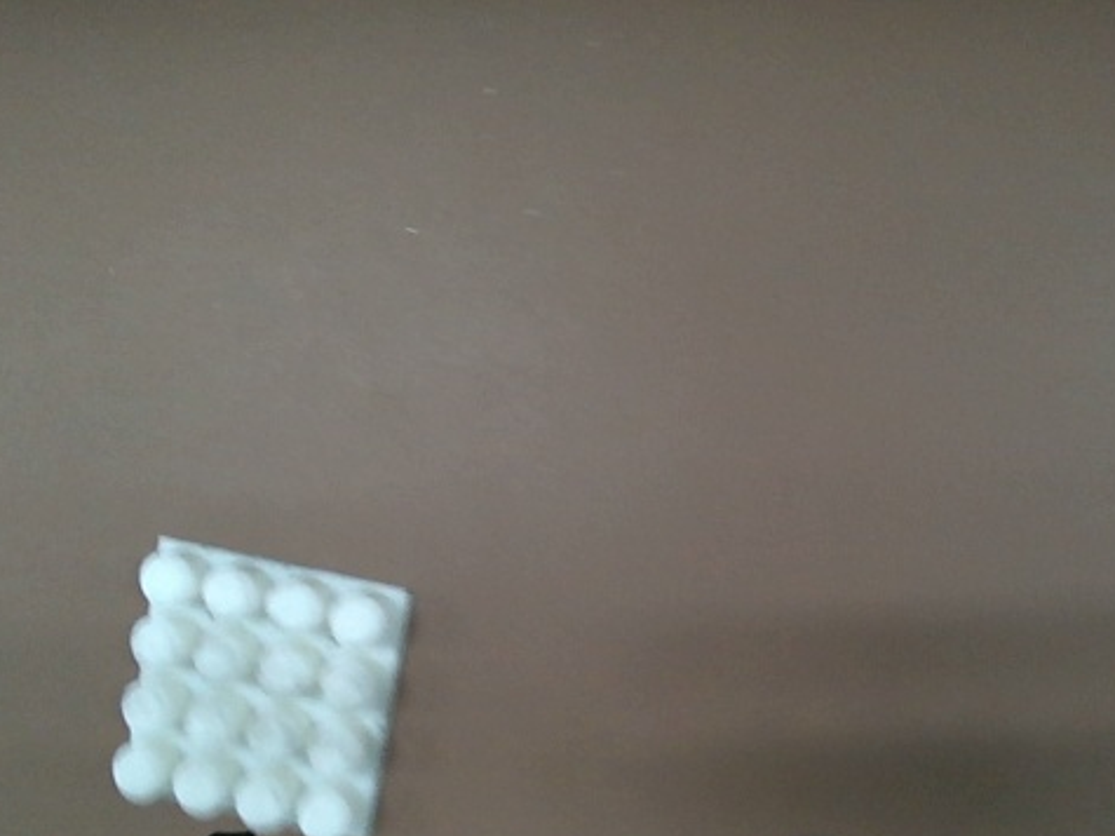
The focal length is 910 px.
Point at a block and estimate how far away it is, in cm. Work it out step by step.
Pixel: (259, 700)
Edges: (140, 674), (390, 719)
Apparent size = √((390 - 140)² + (719 - 674)²) = 254 px
Actual size ≈ 12.4 cm
Distance from the camera = focal length × actual size / apparent size = 910 × 12.4 / 254 = 44.4 cm
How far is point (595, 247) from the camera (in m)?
0.417
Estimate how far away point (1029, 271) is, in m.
0.396
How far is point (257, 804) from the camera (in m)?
0.434
